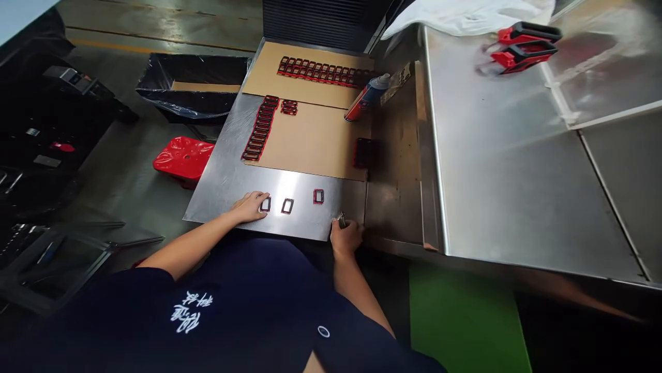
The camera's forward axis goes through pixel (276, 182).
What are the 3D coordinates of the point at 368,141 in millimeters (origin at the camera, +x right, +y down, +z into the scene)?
(350, -207, 620)

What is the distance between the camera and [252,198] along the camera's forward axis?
48.1cm

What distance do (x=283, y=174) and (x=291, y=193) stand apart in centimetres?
9.2

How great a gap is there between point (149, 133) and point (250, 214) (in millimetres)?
1712

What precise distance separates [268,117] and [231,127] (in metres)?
0.149

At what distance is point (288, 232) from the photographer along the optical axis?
19.93 inches

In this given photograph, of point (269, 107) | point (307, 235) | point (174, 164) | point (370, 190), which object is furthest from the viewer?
point (174, 164)

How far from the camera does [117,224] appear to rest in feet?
4.391

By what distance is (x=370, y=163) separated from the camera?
0.597 m

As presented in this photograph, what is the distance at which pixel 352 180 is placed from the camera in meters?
0.589

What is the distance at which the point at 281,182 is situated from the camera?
561 mm

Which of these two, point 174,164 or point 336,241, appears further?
point 174,164

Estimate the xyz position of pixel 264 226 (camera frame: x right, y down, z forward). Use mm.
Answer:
(-38, 181, 507)

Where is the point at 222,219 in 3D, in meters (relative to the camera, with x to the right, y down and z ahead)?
(-0.136, 0.119, 0.405)

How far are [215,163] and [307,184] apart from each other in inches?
13.38

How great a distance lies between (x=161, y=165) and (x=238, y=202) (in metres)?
0.731

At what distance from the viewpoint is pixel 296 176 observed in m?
0.571

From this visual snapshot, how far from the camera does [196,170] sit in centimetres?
92.2

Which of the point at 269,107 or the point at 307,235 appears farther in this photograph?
the point at 269,107

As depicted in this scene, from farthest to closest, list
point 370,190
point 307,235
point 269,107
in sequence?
1. point 269,107
2. point 370,190
3. point 307,235

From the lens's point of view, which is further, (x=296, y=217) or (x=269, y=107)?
(x=269, y=107)

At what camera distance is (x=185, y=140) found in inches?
37.59

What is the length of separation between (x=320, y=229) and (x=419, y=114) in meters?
0.445
